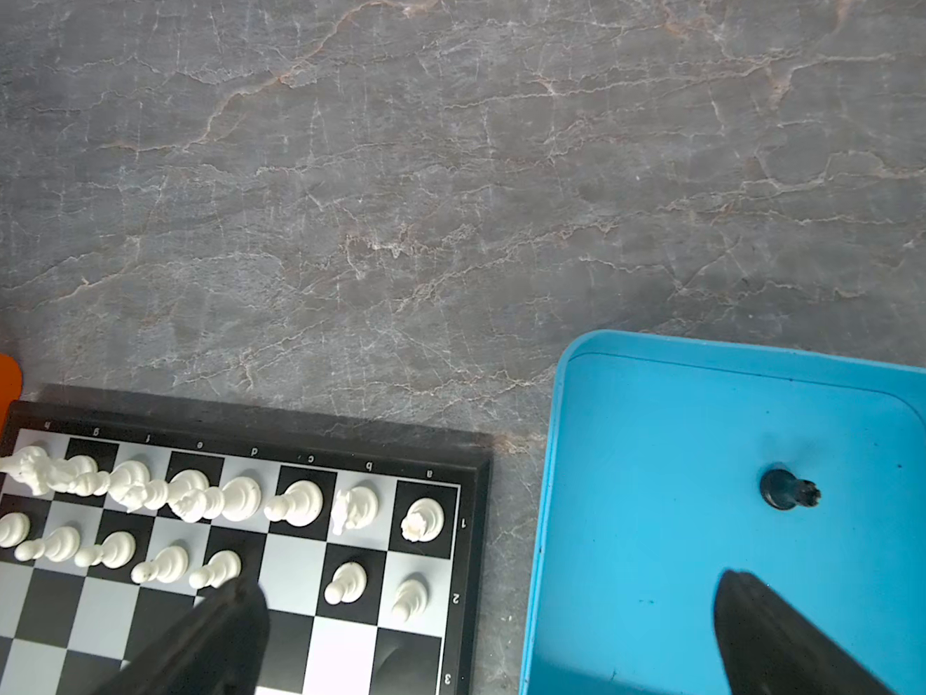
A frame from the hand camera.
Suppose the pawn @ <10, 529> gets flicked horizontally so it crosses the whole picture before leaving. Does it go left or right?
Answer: Right.
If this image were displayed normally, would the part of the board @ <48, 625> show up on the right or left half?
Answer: Left.
